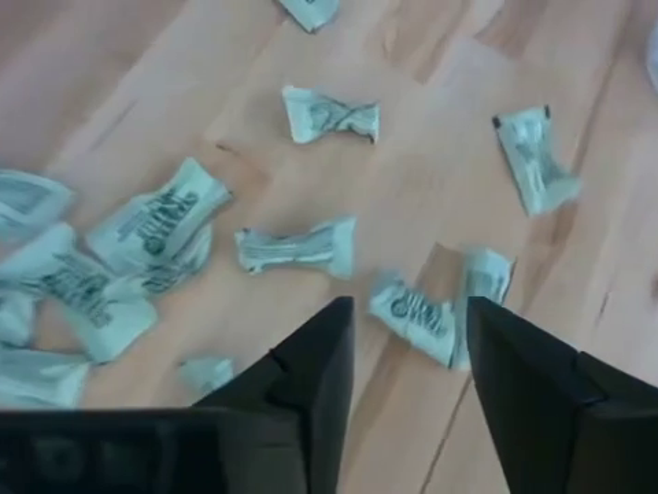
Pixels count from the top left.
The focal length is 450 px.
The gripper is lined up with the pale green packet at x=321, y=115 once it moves 0.039 m left and 0.037 m up.
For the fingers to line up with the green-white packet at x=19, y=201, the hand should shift 0.166 m left.
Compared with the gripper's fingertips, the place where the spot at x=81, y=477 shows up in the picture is lower.
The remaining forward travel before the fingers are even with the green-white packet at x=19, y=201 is 0.089 m.
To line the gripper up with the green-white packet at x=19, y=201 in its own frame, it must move 0.006 m up.
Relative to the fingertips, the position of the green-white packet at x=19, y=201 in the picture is higher.
